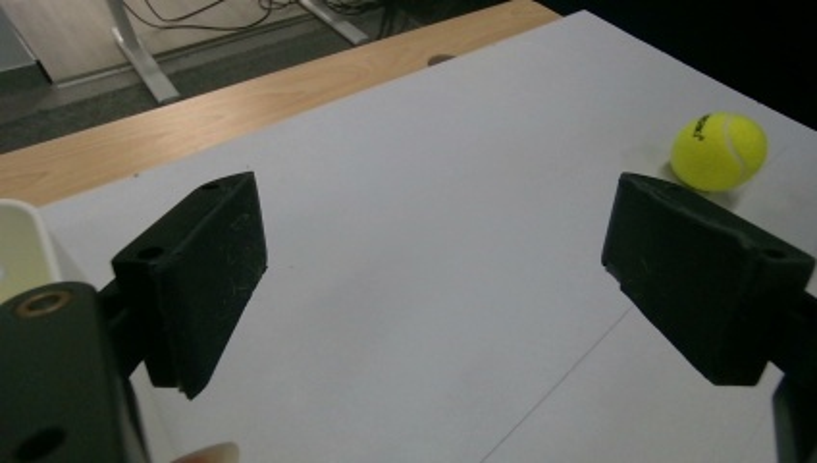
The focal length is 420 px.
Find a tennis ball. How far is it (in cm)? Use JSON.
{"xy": [719, 147], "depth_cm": 33.1}
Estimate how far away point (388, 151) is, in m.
0.359
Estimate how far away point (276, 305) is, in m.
0.260
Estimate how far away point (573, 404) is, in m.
0.238
